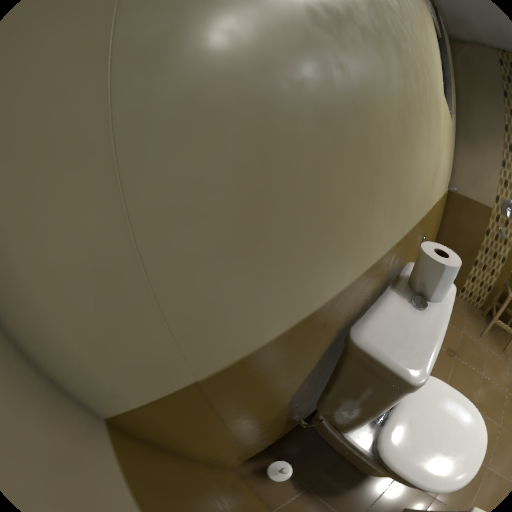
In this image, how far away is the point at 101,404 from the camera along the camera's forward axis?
0.103 metres

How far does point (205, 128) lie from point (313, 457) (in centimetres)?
111.1

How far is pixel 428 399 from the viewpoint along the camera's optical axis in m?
0.392

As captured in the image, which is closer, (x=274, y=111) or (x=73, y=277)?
(x=73, y=277)

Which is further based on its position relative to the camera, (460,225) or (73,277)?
(460,225)

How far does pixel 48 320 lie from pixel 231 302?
11.8cm

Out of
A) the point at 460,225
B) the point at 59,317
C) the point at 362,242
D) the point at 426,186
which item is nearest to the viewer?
the point at 59,317

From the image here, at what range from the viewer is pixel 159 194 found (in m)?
0.086

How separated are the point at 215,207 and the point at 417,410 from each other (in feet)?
2.506

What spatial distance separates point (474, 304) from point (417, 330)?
2002 mm

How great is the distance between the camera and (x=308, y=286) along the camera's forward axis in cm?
19.7

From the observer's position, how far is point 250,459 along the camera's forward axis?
1.994 ft

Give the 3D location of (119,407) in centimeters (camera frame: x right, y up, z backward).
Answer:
(-11.3, -12.5, -11.4)

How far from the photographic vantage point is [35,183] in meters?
0.047

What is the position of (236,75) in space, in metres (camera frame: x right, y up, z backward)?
(-0.010, 0.091, -0.078)

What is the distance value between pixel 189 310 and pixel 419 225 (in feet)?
2.241

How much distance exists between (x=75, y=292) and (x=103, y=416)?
13.0 centimetres

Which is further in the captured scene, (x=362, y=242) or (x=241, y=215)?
(x=362, y=242)

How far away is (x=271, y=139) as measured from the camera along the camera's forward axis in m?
0.108

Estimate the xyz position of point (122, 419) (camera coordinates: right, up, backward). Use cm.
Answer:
(-12.1, -14.8, -12.1)

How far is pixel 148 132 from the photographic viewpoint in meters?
0.070

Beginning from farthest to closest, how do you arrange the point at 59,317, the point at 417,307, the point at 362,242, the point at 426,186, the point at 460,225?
the point at 460,225 > the point at 426,186 > the point at 417,307 > the point at 362,242 > the point at 59,317

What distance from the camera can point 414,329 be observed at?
0.965 ft
